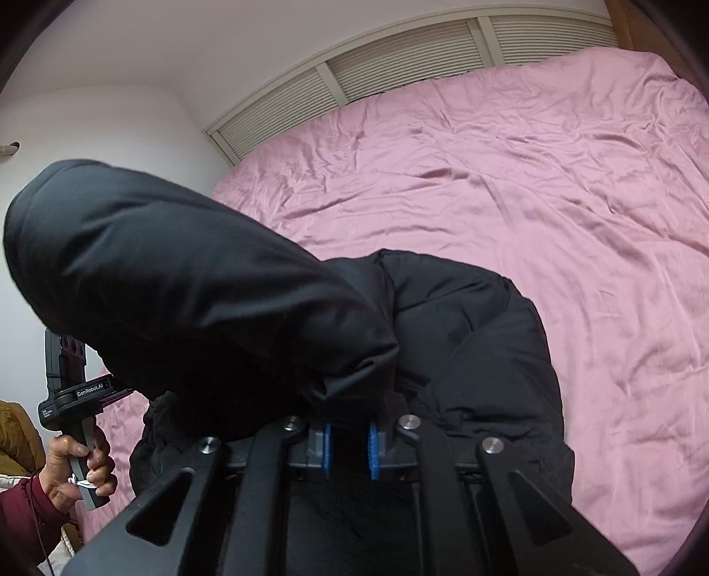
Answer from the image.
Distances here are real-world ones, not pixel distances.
Estimate the distance that separates the spot at [263, 266] and the spot at [530, 358].
17.8 cm or so.
Where along the depth axis is the spot at [350, 182], counting from the camera?
Roughly 50.3 cm.
depth of the spot at [178, 306]
I'd say 6.0 cm.
Find the distance between the spot at [318, 113] and the spot at [350, 182].
The distance is about 88.9 cm.
Along the viewing direction, how far away is the spot at [295, 88]?
The depth is 97.3 cm.
Give an estimate of the distance between the spot at [295, 88] and the spot at [178, 306].
Looks like 135.7 cm.
